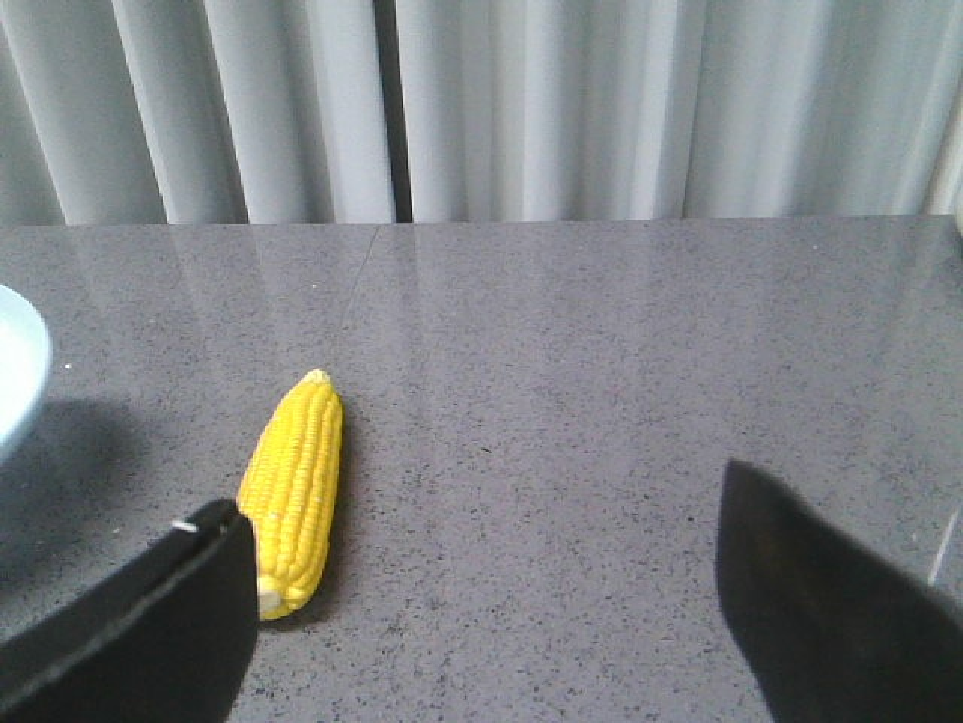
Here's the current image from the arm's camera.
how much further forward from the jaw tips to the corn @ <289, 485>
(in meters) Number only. 0.223
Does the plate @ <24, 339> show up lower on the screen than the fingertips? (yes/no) no
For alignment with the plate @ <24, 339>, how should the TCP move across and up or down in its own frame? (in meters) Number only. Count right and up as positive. (-0.241, -0.064)
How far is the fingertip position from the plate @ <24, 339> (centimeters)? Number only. 36.5
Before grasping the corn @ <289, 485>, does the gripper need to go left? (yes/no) yes
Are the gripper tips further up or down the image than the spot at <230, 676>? up
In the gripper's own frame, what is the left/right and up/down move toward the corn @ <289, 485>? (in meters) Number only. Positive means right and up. (-0.098, -0.125)
